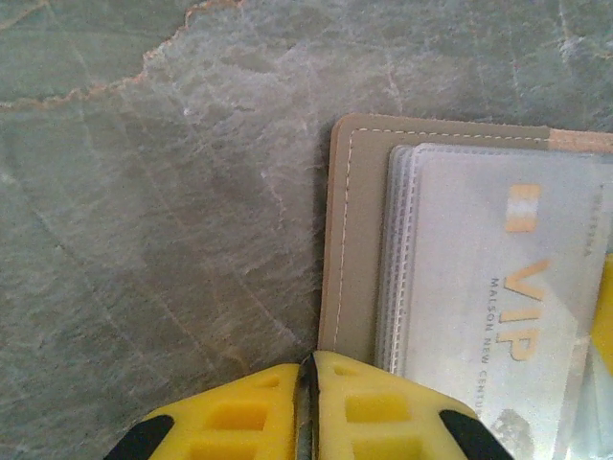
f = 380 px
Judging from the image, how far is the pale VIP-printed plastic card near <498, 287> from pixel <405, 263> (m)? Roughly is fine.
=> 0.03 m
Straight-line distance, pixel <428, 83> to pixel <81, 29> (m)? Roughly is fine.
=> 0.07 m
How far does the pale VIP-printed plastic card near <498, 287> lie from the point of view of this shot (m)? Roughly is fine.
=> 0.09 m
I'd like the distance from the camera to pixel <405, 263>. In m, please. Roughly is fine.
=> 0.08 m
Estimate how far pixel <545, 134> lies from pixel <542, 66> in the physical scene. In m, please. Roughly is fine.
=> 0.02 m
camera to pixel <488, 133> distance pls
In m, please. Roughly is fine.
=> 0.09 m
Along the viewing direction, how far away is pixel <428, 83> (m)? Roughly is fine.
=> 0.09 m
